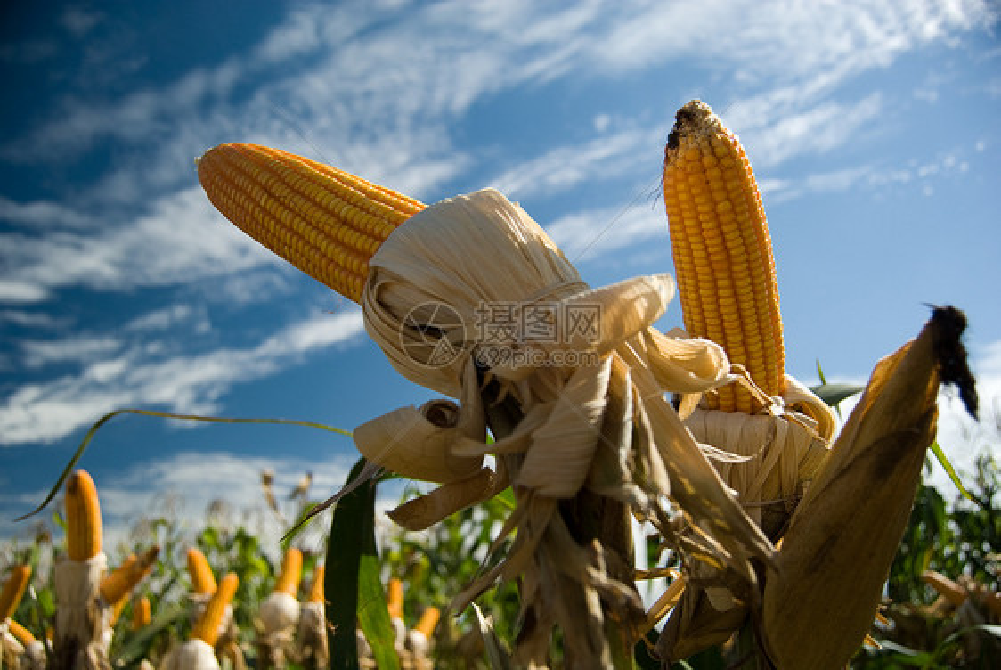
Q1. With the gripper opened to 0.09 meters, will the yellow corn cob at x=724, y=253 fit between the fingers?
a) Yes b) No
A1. a

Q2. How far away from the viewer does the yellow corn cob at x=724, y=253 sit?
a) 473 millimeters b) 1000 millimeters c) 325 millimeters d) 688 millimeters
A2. a

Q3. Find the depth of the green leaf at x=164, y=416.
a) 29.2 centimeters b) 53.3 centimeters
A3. b

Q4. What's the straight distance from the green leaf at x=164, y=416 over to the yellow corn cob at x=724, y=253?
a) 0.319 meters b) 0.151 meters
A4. a

